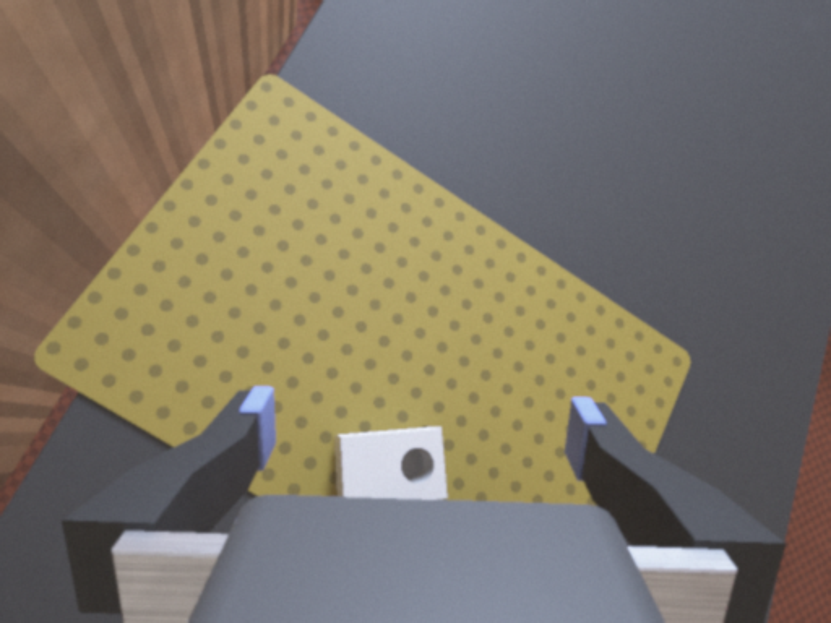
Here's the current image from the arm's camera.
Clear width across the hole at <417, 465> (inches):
0.9 in
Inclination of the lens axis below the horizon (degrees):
72 deg
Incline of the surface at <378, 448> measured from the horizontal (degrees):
0 deg
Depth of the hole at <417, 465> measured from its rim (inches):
1.2 in
